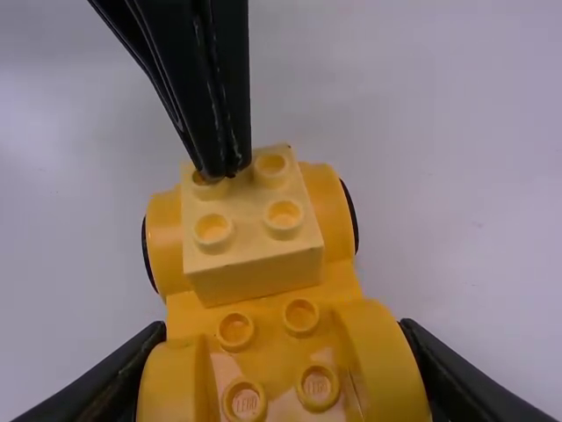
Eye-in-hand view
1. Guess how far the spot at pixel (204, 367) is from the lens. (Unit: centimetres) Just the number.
7.7
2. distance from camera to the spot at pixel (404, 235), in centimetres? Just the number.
12.1
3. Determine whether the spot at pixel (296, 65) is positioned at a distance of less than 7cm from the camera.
No
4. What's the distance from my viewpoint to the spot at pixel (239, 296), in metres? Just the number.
0.088
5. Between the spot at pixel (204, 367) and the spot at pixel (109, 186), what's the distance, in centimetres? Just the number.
9.9
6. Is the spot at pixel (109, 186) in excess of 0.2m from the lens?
No
